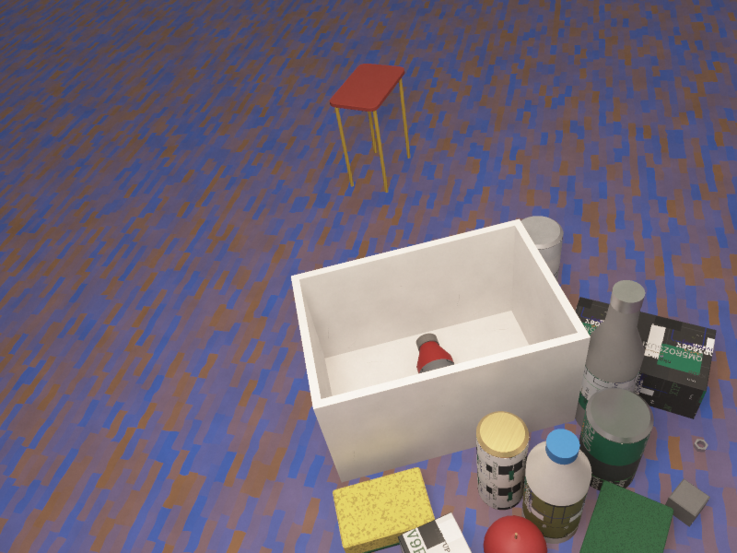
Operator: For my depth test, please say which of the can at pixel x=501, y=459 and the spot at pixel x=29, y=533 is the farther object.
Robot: spot at pixel x=29, y=533
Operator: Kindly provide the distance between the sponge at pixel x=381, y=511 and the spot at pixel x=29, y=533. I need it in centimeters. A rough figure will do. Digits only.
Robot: 45
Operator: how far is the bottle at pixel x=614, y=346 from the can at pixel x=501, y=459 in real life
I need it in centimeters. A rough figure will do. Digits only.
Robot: 17
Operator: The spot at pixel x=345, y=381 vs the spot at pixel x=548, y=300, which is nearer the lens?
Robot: spot at pixel x=548, y=300
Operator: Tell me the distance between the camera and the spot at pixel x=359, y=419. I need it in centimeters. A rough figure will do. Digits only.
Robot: 67
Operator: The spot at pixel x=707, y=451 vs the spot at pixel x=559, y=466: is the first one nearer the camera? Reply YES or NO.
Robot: NO.
